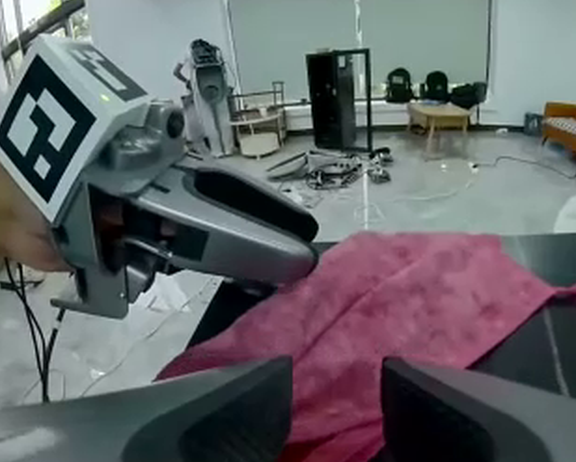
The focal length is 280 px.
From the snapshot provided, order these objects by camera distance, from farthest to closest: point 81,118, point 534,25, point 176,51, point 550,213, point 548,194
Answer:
point 176,51, point 534,25, point 548,194, point 550,213, point 81,118

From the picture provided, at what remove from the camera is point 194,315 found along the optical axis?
1.368 meters

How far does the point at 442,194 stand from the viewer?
6.476 ft

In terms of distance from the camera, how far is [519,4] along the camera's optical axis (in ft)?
7.594

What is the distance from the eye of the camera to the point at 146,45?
391.1 centimetres

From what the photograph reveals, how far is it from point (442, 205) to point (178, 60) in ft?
14.318

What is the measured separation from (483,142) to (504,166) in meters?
0.852

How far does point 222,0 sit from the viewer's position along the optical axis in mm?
3346

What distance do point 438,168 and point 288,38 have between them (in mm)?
2826

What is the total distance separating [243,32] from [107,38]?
2529mm

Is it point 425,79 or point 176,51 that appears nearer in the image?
point 425,79

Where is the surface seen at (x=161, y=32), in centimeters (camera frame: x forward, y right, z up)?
(375.6, -207.7, 304.9)

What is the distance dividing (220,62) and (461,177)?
9.462ft

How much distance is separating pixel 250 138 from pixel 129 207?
3.600 meters

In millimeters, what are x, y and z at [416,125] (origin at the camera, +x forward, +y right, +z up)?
(3451, 1734, 1453)

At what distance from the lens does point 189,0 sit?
3415 mm

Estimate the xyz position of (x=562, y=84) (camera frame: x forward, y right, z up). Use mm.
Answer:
(2594, 3827, 2102)

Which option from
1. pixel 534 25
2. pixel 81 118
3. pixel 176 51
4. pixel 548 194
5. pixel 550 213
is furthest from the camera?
pixel 176 51

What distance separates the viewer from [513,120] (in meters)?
3.178

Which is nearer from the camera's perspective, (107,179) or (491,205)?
(107,179)

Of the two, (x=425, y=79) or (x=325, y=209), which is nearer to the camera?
(x=325, y=209)

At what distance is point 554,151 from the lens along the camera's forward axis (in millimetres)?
2428

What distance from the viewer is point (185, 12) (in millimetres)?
3520
